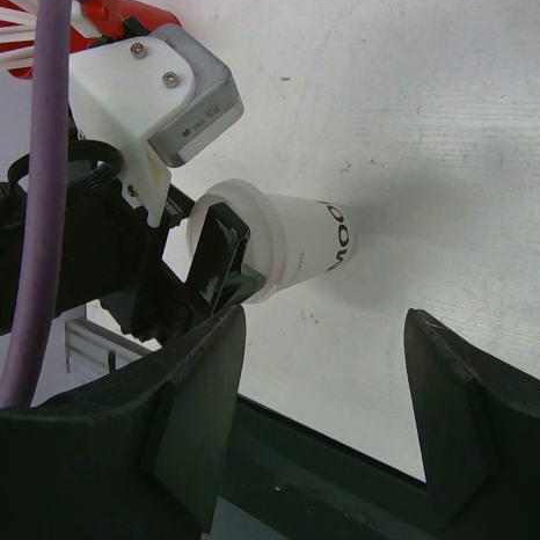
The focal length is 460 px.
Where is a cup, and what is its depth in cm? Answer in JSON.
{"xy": [293, 254], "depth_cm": 33.2}
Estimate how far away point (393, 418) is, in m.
0.411
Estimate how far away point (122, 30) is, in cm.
17.2
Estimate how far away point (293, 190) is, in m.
0.449
